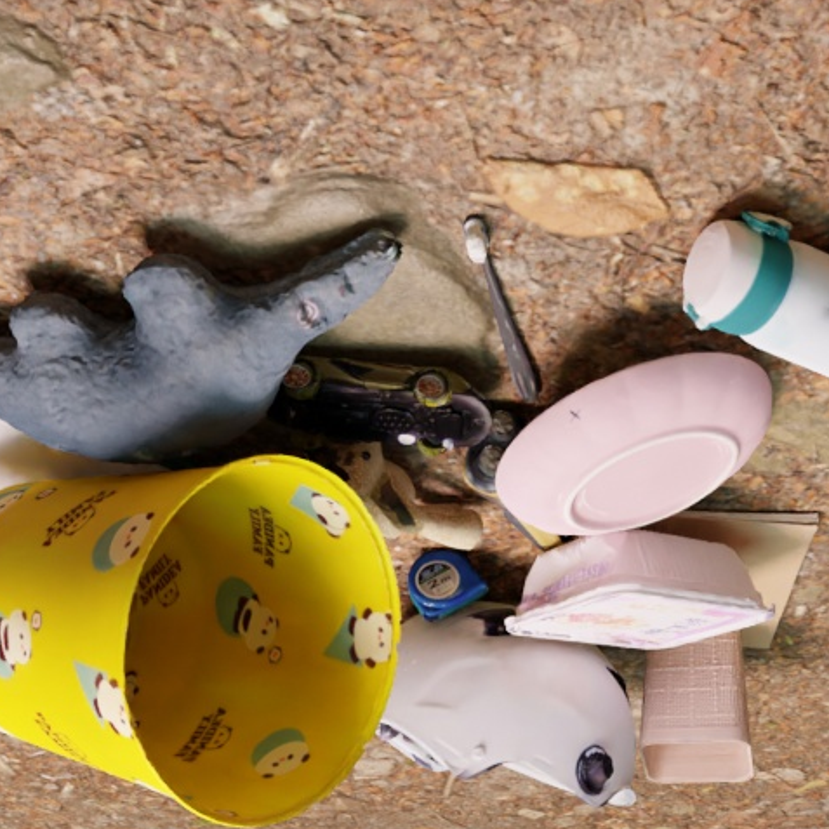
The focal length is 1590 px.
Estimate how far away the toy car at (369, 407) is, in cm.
105.3
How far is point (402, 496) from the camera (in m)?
1.112
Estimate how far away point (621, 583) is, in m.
1.156
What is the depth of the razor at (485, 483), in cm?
113.8
